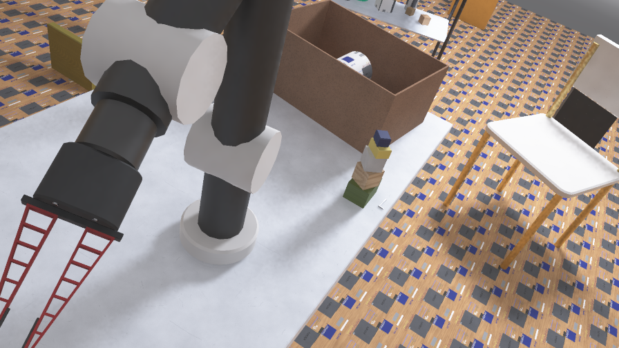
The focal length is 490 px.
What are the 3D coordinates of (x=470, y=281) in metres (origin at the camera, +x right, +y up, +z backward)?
(0.645, -0.429, -1.977)

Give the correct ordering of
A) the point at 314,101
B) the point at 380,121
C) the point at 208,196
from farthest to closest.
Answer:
the point at 314,101, the point at 380,121, the point at 208,196

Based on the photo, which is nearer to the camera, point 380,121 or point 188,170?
point 188,170

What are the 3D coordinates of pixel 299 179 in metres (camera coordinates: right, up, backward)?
(-0.021, -0.011, -1.013)

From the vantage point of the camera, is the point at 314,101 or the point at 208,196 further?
the point at 314,101

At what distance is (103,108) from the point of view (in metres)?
0.454

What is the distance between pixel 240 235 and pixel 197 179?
0.183 metres

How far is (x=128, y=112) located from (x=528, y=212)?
233.4 centimetres

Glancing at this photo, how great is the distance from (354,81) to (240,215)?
1.441 ft

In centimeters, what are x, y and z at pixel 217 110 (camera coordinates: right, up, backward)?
(-12.1, 8.4, -65.6)

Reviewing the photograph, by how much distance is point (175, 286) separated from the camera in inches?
29.77

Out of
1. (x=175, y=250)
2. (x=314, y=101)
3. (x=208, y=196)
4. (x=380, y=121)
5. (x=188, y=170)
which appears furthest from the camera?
(x=314, y=101)

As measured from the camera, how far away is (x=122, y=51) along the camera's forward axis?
1.530ft

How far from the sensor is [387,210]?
1007 millimetres

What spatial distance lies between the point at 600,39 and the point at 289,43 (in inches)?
58.13

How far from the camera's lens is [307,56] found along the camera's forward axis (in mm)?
1123

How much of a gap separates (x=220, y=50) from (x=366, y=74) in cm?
72.3

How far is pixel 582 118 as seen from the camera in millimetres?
2606

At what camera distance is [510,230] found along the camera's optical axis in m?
2.275

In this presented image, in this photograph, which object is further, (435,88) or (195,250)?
(435,88)

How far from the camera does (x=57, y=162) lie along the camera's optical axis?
1.400ft

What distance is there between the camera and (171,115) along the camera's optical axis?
490mm

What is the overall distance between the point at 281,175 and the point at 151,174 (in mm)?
253
